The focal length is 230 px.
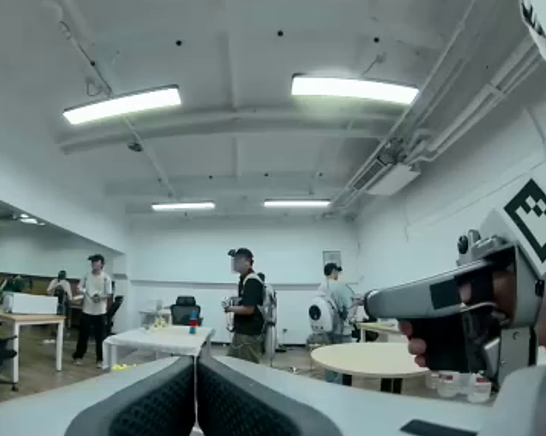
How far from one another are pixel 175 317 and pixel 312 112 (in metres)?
3.893

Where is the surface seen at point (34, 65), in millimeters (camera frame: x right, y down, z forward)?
(-2656, -2076, 1592)

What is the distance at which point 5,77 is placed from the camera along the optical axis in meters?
1.452

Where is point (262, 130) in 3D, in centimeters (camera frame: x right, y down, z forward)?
(-11.4, -126.9, 337.1)

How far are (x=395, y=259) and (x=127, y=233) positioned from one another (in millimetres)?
6330

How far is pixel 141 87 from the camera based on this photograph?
8.408 ft

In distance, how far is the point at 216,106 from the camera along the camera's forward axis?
3.185 metres

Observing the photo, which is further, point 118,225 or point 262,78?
point 118,225

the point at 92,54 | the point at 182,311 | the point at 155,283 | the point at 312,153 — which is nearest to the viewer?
the point at 92,54

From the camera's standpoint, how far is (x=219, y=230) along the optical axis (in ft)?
18.828

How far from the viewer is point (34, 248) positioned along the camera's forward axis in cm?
428.3

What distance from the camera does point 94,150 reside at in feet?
10.592

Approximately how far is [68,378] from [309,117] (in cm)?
498.7

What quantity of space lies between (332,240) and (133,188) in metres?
5.010

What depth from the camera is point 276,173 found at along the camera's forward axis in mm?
4936

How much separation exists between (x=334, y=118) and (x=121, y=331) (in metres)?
6.438

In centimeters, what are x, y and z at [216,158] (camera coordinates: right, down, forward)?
(-99.9, -112.5, 417.6)

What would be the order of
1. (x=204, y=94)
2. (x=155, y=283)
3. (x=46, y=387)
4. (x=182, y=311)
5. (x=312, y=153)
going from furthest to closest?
(x=155, y=283), (x=312, y=153), (x=182, y=311), (x=204, y=94), (x=46, y=387)

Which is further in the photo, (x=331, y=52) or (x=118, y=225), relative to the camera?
(x=118, y=225)

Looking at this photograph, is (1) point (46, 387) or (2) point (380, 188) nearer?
(1) point (46, 387)

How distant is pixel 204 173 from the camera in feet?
15.009

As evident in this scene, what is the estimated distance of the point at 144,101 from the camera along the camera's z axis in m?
1.830

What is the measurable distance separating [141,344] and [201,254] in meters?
3.985
